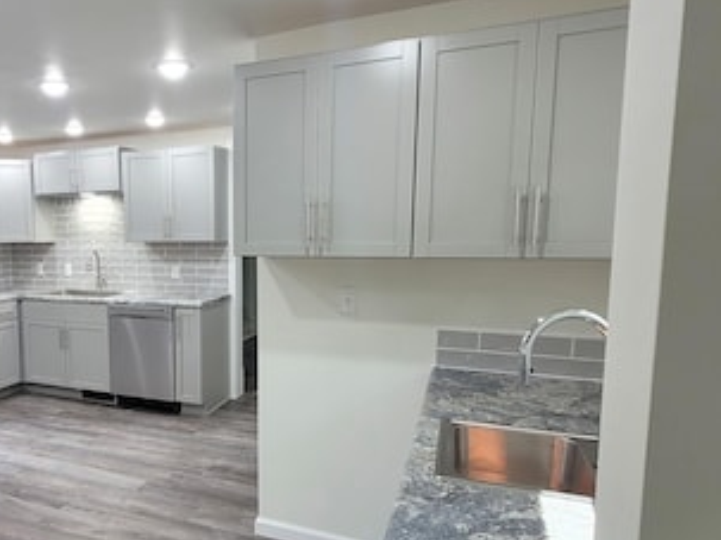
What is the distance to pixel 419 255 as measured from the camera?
7.96ft

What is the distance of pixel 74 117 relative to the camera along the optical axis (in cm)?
428

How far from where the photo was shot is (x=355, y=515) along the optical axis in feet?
9.10

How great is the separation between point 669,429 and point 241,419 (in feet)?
15.0

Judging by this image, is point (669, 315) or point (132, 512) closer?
point (669, 315)

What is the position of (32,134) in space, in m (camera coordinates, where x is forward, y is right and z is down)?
(4.90, -2.94, -1.24)

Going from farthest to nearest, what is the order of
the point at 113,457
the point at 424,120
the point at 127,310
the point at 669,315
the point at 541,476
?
the point at 127,310 → the point at 113,457 → the point at 424,120 → the point at 541,476 → the point at 669,315

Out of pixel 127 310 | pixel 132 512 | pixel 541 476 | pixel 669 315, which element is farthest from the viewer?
pixel 127 310

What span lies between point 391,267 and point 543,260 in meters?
0.57

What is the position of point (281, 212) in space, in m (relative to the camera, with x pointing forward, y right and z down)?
(2.52, -0.35, -0.24)

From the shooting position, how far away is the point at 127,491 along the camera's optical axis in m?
3.20

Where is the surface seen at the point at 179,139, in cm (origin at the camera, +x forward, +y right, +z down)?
(518, -163, -117)

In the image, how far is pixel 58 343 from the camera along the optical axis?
4.82 meters

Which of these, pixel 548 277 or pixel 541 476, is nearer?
pixel 541 476

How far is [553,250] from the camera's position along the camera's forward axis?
233cm

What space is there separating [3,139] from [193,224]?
2.15 meters

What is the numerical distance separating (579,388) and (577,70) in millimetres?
1141

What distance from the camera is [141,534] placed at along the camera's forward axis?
2.75 metres

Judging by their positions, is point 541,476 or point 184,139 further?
point 184,139

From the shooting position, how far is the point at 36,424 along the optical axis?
13.7 ft

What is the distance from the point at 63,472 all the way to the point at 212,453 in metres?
1.01

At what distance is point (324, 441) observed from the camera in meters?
2.79

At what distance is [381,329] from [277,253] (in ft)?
1.91
